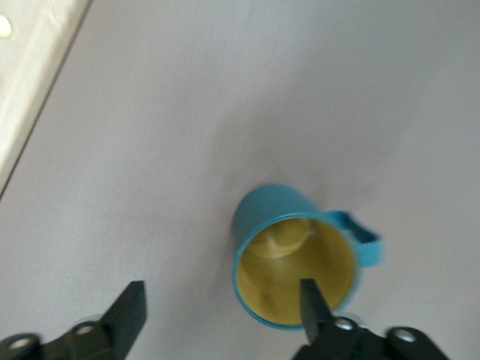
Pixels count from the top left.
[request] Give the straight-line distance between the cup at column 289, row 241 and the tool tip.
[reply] 117 mm.
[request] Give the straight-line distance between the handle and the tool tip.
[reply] 126 mm.
